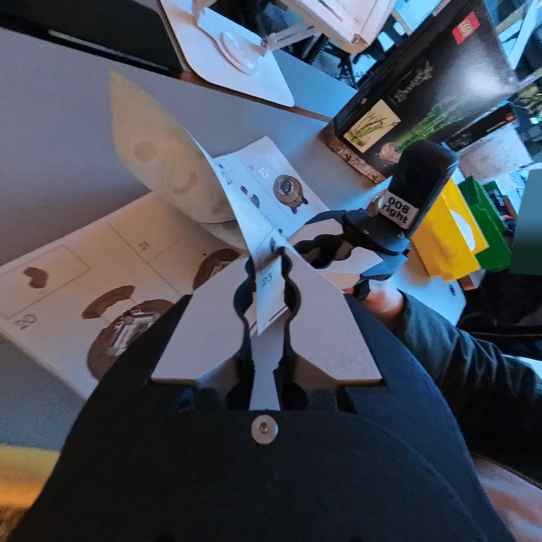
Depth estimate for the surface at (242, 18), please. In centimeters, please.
174.6 cm
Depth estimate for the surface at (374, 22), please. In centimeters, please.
35.5 cm
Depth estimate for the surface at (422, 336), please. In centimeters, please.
28.9 cm
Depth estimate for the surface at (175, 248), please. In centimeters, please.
22.5 cm
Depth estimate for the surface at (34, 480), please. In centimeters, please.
12.6 cm
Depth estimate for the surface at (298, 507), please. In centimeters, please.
4.0 cm
